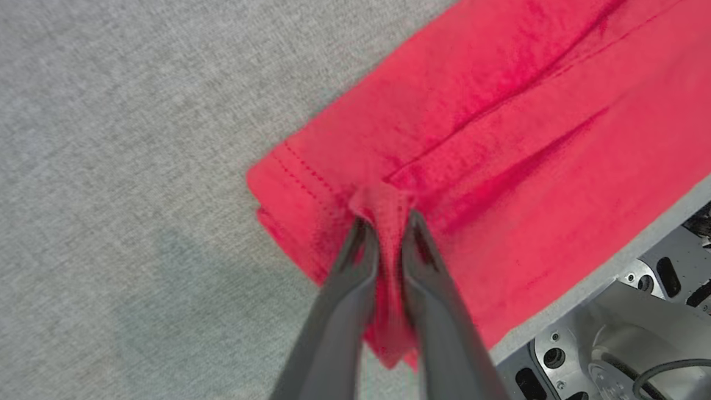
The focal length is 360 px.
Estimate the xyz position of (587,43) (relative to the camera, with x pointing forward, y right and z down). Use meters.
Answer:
(0.130, 0.089, -0.060)

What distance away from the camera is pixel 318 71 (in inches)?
4.72

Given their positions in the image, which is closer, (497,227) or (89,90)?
(89,90)

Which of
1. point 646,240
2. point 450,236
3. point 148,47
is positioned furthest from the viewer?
point 646,240

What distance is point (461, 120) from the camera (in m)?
0.130

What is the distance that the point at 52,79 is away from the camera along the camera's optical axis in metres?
0.110

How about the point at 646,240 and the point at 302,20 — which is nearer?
the point at 302,20

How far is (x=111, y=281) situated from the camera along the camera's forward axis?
0.124 metres

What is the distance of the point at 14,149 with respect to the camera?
4.41 inches

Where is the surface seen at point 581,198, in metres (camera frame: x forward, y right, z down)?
(0.147, 0.097, -0.001)

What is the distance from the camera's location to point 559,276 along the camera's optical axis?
0.509 feet

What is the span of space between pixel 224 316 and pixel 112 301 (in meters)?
0.037

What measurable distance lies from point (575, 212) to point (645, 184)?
4.0 centimetres

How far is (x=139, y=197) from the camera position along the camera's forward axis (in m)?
0.120

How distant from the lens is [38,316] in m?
0.123

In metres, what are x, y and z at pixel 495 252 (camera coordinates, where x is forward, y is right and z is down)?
(0.145, 0.058, 0.022)

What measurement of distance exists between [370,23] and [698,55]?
0.144 metres

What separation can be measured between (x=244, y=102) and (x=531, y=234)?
0.123m

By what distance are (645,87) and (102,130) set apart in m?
0.201

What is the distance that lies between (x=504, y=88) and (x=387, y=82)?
0.045 meters

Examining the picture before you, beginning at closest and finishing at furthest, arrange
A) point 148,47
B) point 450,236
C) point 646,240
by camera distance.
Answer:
point 148,47 → point 450,236 → point 646,240

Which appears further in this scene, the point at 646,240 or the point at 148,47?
the point at 646,240

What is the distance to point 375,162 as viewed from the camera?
126 millimetres
